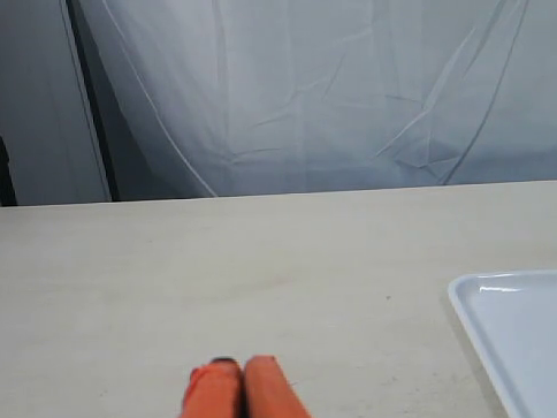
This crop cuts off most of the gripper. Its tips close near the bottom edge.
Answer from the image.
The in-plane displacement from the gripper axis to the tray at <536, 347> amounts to 22.4 centimeters to the right and 14.6 centimeters down.
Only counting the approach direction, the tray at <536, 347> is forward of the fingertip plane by 27.5 centimeters.
